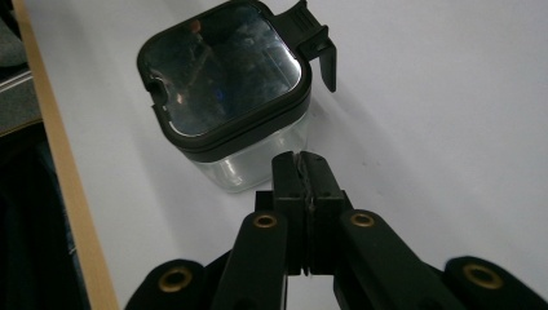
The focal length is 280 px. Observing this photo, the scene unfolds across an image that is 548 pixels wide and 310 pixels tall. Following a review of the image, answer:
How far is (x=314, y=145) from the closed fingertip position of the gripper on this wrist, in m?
0.099

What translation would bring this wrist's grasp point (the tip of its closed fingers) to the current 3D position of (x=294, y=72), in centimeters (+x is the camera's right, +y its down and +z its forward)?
(0.1, -4.4, 1.6)

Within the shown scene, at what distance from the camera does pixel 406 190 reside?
0.626ft

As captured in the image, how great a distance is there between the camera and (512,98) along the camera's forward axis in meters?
0.209

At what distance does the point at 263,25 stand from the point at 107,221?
17.0cm

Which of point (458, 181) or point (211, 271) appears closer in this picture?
point (211, 271)

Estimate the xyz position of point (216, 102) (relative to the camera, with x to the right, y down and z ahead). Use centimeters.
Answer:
(-2.6, -2.3, 12.6)

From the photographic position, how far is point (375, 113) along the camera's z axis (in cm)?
21.4

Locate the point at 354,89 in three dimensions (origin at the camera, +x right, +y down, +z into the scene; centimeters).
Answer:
(6.4, -5.2, 22.3)

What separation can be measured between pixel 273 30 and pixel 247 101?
0.136 feet

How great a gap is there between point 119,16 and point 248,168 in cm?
22.4

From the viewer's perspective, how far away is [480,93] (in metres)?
0.213

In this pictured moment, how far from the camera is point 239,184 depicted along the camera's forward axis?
186 mm

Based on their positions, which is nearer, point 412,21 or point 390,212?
point 390,212

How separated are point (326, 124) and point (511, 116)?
13.4cm

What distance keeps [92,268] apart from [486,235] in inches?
10.19

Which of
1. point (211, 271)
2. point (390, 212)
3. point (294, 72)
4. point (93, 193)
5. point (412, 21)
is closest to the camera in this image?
point (211, 271)

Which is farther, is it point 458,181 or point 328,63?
point 458,181

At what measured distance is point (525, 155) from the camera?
19.3 cm

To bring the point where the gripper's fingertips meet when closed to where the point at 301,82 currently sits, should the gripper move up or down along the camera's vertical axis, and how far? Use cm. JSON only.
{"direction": "up", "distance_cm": 3.9}

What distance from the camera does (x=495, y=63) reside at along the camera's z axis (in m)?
0.221

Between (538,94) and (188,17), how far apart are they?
0.978 feet

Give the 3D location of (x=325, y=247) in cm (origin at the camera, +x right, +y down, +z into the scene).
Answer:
(1.4, 2.6, 7.7)

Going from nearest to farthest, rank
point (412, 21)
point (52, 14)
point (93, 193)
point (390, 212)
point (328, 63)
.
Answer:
1. point (328, 63)
2. point (390, 212)
3. point (93, 193)
4. point (412, 21)
5. point (52, 14)

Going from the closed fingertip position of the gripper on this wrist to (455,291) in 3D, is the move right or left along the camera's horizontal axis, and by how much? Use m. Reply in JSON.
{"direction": "right", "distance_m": 0.026}

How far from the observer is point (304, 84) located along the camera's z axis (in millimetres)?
127

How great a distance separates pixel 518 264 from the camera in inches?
6.68
